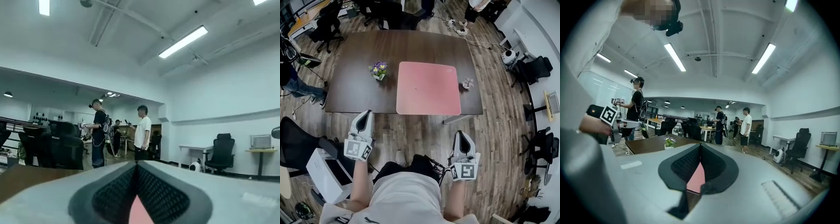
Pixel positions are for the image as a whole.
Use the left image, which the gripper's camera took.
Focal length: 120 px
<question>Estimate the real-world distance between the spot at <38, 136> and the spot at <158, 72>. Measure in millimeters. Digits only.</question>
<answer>3793</answer>
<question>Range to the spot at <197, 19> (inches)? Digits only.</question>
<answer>72.7</answer>
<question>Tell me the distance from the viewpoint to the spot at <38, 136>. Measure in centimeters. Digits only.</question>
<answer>117.9</answer>
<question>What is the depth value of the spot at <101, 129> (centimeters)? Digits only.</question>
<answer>222.2</answer>
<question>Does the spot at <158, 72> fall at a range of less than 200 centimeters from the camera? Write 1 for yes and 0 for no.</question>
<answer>0</answer>
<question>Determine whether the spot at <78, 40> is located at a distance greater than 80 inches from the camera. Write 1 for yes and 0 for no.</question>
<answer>1</answer>
